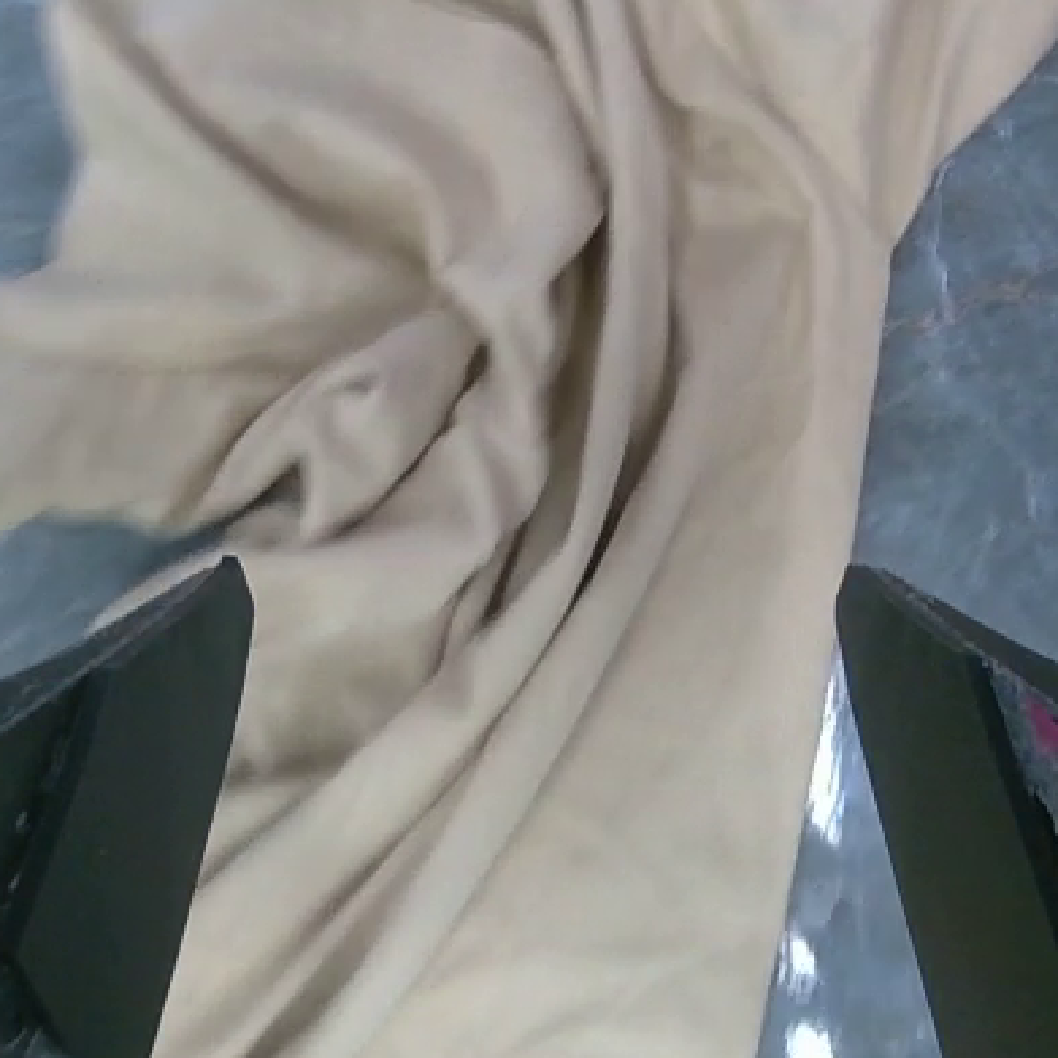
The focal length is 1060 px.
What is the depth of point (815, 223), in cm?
28.9
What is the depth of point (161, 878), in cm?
11.6
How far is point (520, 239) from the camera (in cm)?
27.3
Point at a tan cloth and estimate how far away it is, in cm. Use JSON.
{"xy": [485, 220], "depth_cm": 27.6}
